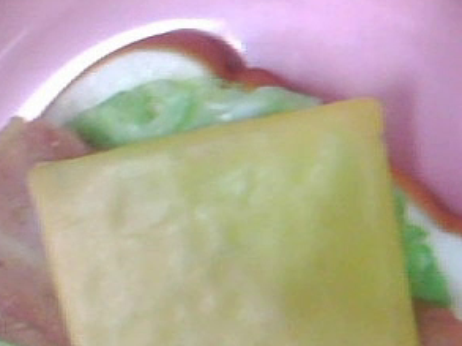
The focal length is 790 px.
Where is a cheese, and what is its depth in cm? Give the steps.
Location: (224, 258)
Edges: (72, 337), (406, 281)
Size in pixels = sqrt((406 - 72)^2 + (337 - 281)^2) = 339 px
Actual size ≈ 8.2 cm
Depth = focal length * actual size / size in pixels = 790 * 8.2 / 339 = 19.1 cm
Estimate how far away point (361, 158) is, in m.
0.176
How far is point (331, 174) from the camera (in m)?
0.178
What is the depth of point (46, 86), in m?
0.200
